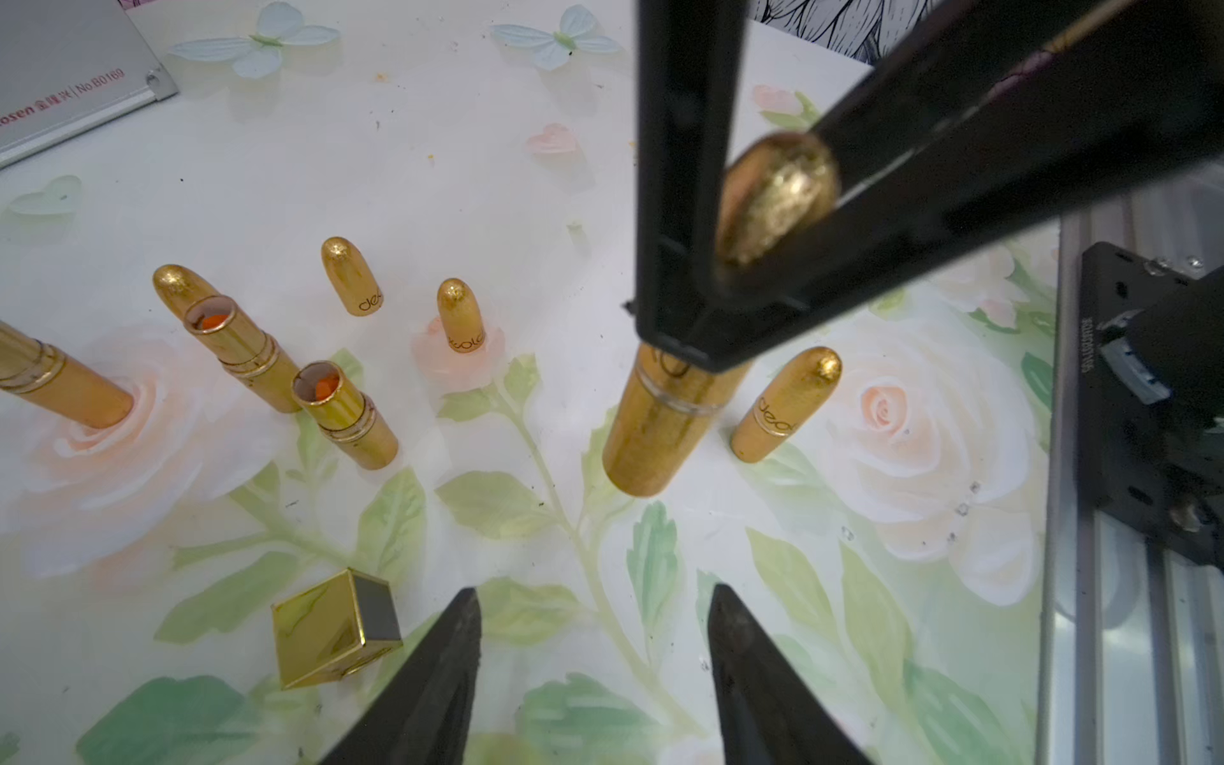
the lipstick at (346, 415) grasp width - 2.1 cm
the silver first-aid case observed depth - 27.3 cm
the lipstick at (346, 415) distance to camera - 15.7 cm
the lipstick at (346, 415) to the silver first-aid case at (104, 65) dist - 32.1 cm
